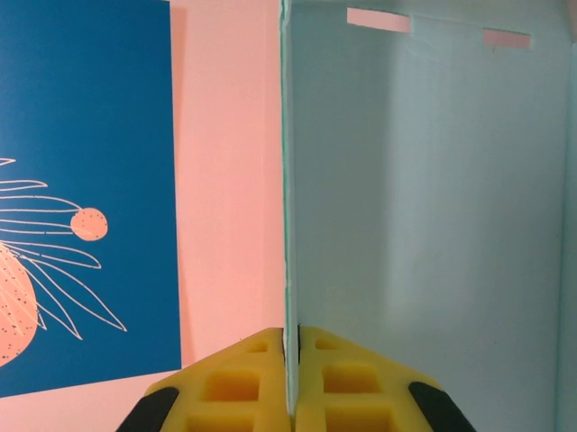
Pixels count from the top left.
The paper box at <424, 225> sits 0.12 meters from the camera.
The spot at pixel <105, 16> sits 0.34 meters from the camera.
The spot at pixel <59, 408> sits 0.40 meters from the camera.
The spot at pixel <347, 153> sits 0.12 meters from the camera.
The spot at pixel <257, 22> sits 0.38 meters from the camera.
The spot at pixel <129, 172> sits 0.38 meters from the camera.
